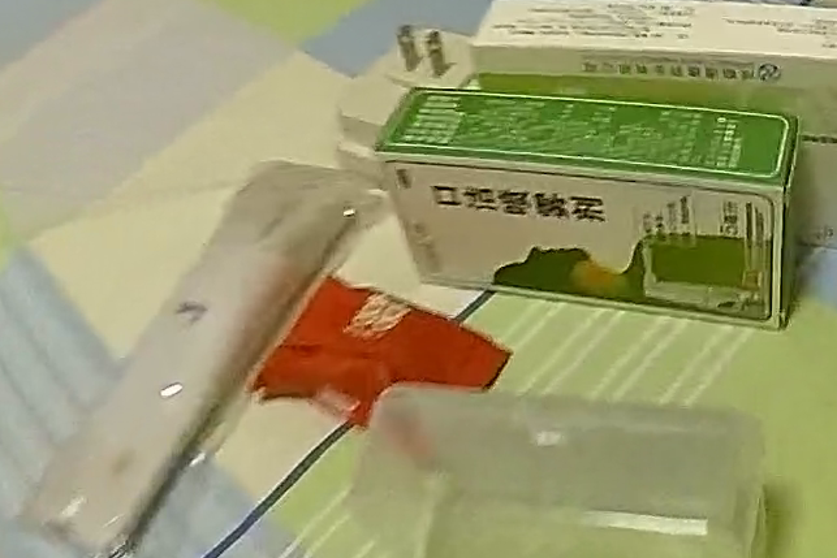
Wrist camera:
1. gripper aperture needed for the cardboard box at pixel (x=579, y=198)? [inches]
2.3 in or so.
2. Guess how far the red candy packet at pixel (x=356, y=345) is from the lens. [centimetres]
It's about 27.3 cm away.
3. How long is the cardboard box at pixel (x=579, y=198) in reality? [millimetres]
I'd put the cardboard box at pixel (x=579, y=198) at 110 mm.
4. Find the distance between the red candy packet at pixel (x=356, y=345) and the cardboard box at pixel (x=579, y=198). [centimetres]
That's roughly 7.7 cm.
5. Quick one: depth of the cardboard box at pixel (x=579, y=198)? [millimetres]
Close to 254 mm.
